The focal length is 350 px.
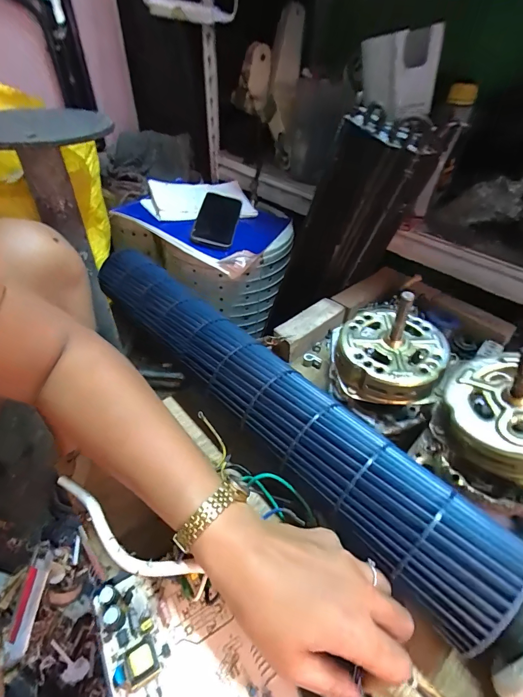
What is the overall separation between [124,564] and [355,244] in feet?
1.707

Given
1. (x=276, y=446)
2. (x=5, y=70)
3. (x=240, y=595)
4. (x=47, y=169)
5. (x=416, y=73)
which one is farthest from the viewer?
(x=5, y=70)

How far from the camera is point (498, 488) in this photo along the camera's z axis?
0.337 meters

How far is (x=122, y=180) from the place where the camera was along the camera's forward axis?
0.778 metres

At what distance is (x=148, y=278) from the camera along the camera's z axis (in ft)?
1.554

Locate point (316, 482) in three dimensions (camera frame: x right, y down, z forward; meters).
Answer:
(0.046, 0.112, 0.292)

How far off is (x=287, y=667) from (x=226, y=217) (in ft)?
2.217

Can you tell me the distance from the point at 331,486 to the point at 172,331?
0.249 meters

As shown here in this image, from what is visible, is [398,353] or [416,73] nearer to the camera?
[398,353]

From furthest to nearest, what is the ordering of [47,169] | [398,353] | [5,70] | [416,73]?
[5,70]
[416,73]
[47,169]
[398,353]

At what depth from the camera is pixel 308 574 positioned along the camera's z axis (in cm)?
22.9

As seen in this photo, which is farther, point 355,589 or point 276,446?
point 276,446

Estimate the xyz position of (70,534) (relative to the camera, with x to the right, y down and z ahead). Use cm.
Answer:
(-32.5, 31.7, 59.6)

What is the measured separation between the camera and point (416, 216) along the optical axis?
0.648 meters

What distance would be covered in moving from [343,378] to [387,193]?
0.249 m

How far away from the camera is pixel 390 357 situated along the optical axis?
1.171 feet

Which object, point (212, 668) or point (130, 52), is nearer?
point (212, 668)

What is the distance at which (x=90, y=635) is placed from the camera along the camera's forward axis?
509 mm

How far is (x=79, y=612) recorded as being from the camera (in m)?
0.524

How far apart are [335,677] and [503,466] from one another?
196 millimetres

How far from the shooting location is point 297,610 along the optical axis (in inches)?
8.52

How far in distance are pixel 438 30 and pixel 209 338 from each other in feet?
1.856

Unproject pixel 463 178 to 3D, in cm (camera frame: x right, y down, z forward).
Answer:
(44.3, -37.2, 76.7)
